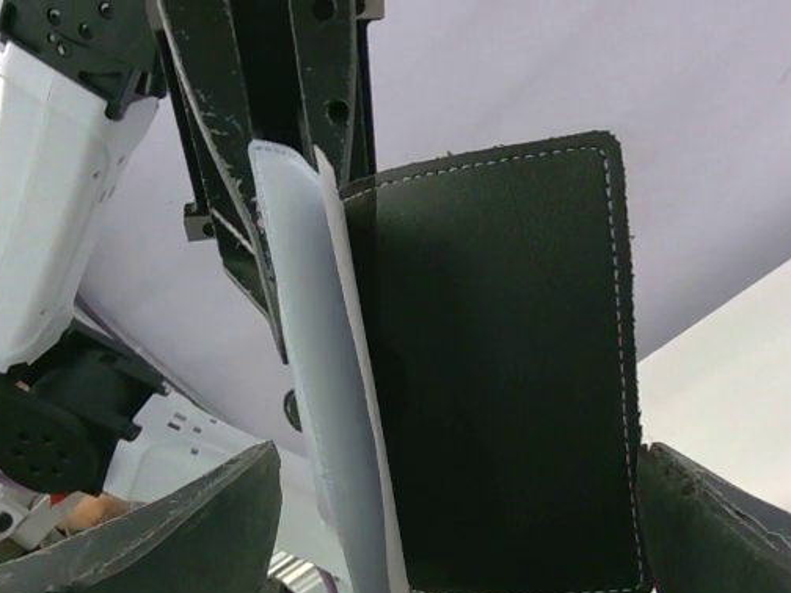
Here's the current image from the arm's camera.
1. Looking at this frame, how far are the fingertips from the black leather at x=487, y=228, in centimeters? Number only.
5.2
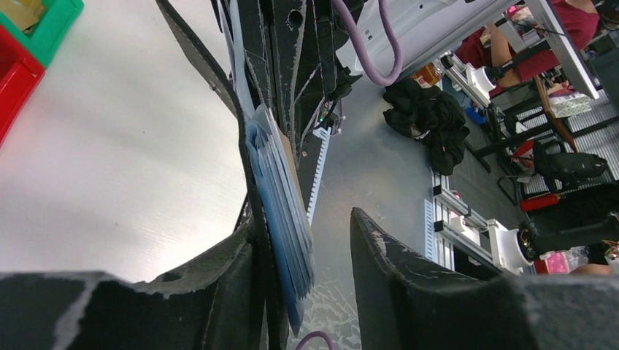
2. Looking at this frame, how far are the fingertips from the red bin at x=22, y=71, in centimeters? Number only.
39.1
